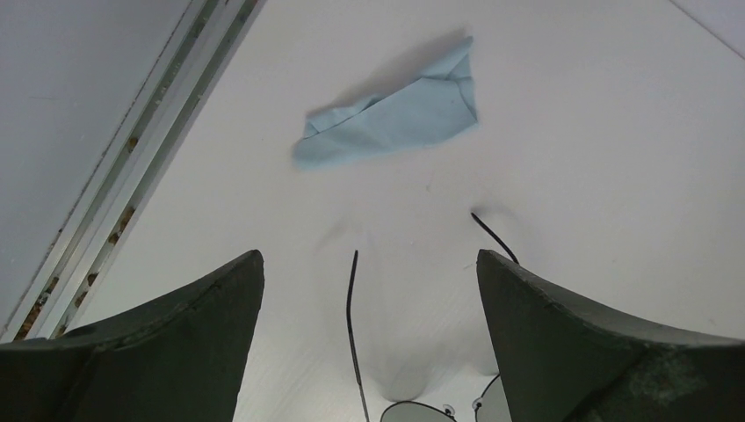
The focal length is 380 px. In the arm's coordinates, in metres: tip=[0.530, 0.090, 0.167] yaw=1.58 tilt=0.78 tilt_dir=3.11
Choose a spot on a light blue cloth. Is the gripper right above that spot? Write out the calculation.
Light blue cloth: pixel (412, 119)
Going straight down, the gripper lands at: (364, 216)
Offset right in the picture: about 0.036 m
Offset up in the picture: about 0.074 m
Picture right, in the arm's axes = (cos(yaw), sin(yaw)) = (cos(1.58), sin(1.58)) = (-0.009, 1.000)
Picture up, in the arm's axes = (-sin(yaw), cos(yaw)) = (-1.000, -0.009)
Move = offset right * picture right + offset up * picture up = 0.036 * (-0.009, 1.000) + 0.074 * (-1.000, -0.009) = (-0.074, 0.035) m
New position = tip + move = (0.530, 0.090) + (-0.074, 0.035) = (0.456, 0.125) m
Length of the move = sqrt((-0.074)^2 + 0.035^2) = 0.082 m
Lined up (within 0.02 m)? 0.082 >= 0.02, so no
